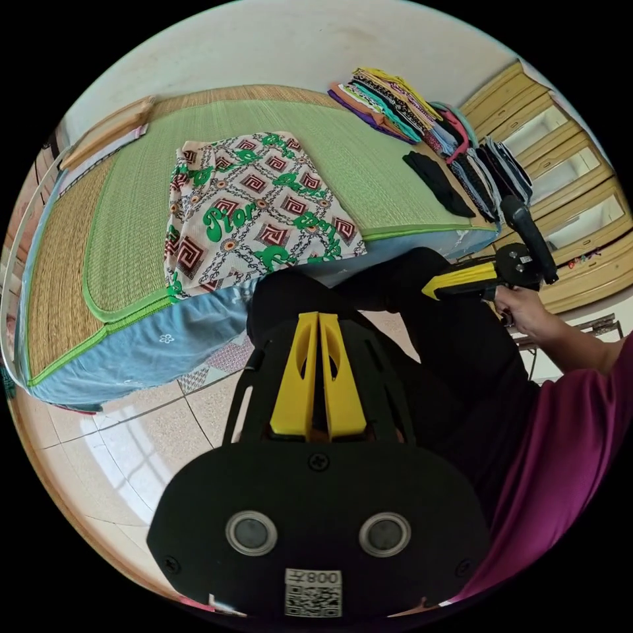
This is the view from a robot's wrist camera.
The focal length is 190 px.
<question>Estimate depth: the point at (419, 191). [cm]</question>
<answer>61cm.</answer>
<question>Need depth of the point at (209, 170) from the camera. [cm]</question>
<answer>30cm.</answer>
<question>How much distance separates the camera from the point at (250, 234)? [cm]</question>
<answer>31cm.</answer>
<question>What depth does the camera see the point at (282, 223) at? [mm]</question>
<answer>335mm.</answer>
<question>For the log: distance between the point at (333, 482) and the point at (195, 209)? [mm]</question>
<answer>419mm.</answer>
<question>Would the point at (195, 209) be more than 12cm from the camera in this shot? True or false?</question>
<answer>True.</answer>
